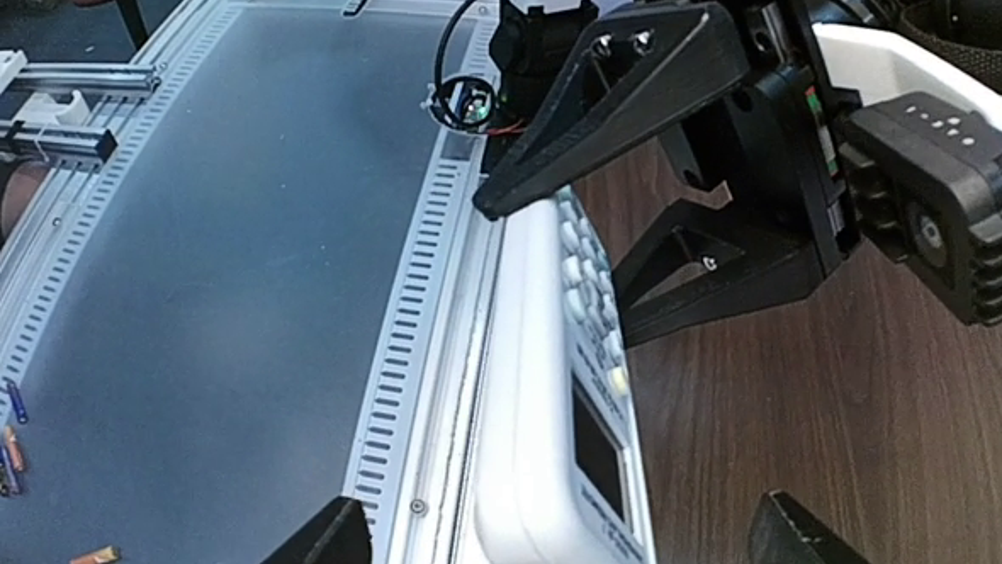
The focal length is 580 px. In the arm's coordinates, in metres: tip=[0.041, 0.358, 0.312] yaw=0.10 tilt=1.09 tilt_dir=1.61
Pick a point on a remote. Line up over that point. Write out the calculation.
Remote: at (569, 466)
Spot straight below the gripper: (561, 533)
Gap right in the image ≈ 0.000 m
Gap up in the image ≈ 0.006 m
Image right, in the arm's axes = (cos(yaw), sin(yaw)) = (cos(0.10), sin(0.10)) = (0.995, 0.100)
Image up, in the arm's axes = (-sin(yaw), cos(yaw)) = (-0.100, 0.995)
Move = gap right * image right + gap up * image up = 0.000 * (0.995, 0.100) + 0.006 * (-0.100, 0.995) = (-0.001, 0.006) m
New position = tip + move = (0.041, 0.358) + (-0.001, 0.006) = (0.040, 0.364) m
Length of the move = sqrt((-0.001)^2 + 0.006^2) = 0.006 m
Lined up already (within 0.02 m)? 0.006 < 0.02, so yes
